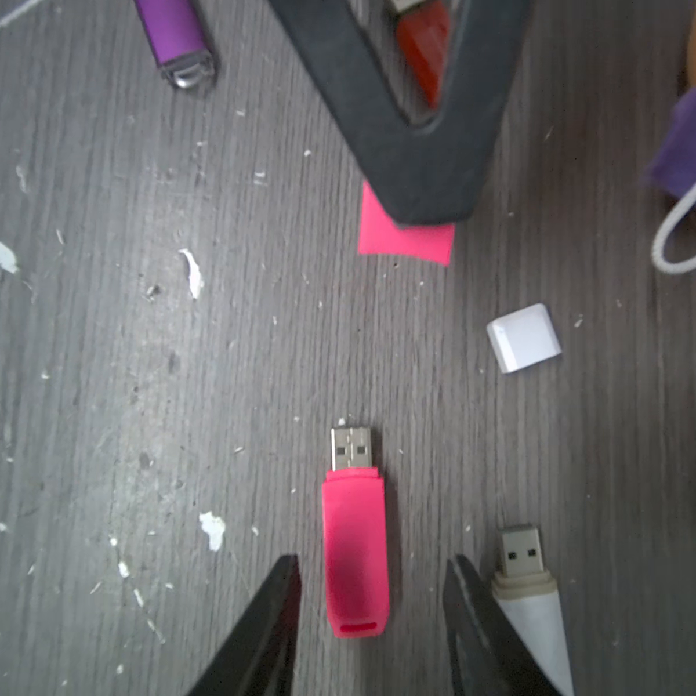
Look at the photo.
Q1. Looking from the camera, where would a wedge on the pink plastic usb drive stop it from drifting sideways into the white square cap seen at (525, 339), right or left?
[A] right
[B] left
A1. [A] right

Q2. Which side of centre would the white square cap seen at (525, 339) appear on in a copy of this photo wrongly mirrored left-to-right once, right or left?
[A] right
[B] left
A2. [B] left

